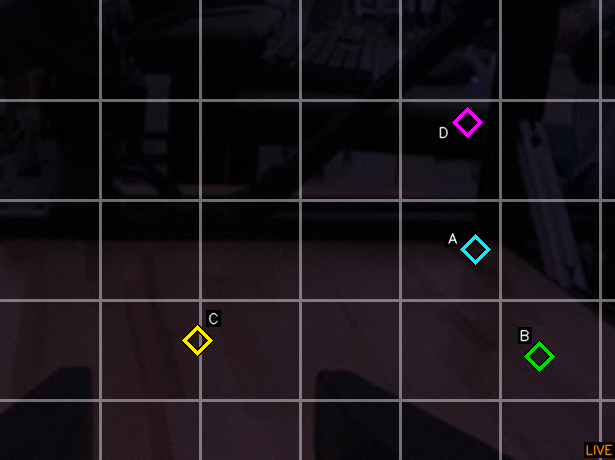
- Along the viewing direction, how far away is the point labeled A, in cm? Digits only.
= 57.0
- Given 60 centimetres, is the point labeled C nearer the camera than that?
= yes
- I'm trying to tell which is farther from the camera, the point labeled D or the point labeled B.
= point labeled D
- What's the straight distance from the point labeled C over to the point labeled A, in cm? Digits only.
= 21.2
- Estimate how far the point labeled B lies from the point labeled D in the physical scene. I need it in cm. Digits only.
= 38.1
